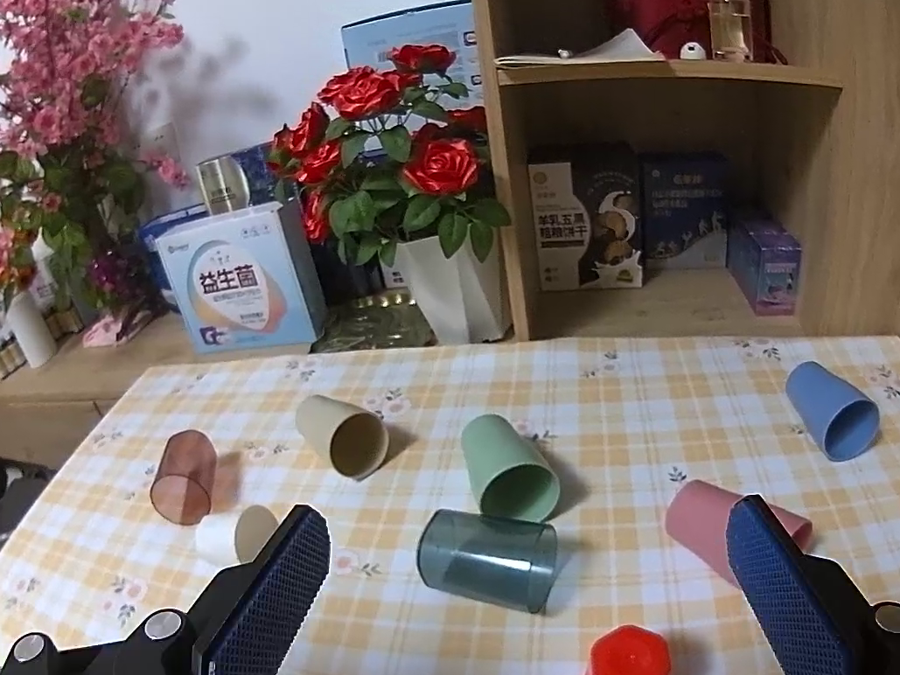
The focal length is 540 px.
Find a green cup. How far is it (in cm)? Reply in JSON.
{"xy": [510, 492], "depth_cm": 49.0}
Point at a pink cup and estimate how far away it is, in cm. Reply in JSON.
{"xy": [699, 512], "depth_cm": 39.1}
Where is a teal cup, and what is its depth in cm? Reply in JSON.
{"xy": [470, 555], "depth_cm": 37.1}
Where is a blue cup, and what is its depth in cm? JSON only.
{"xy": [820, 398], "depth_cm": 48.1}
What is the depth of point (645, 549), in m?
0.429
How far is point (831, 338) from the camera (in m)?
0.660
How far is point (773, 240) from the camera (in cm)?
73.6
